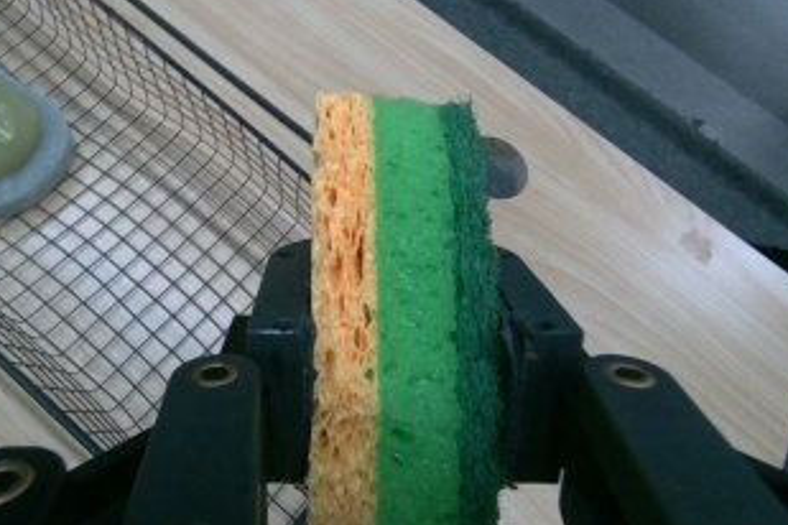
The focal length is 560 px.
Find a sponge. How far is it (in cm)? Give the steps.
Pixel: (406, 477)
Edge pixels: (317, 323), (496, 323)
Size in pixels = 496 − 317 = 179 px
Actual size ≈ 2.5 cm
Distance from the camera = focal length × actual size ÷ size in pixels = 560 × 2.5 ÷ 179 = 7.8 cm
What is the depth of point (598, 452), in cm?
6.4
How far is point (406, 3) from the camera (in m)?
0.42
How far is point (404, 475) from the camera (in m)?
0.07
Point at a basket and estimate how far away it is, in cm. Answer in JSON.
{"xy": [95, 289], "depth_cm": 29.8}
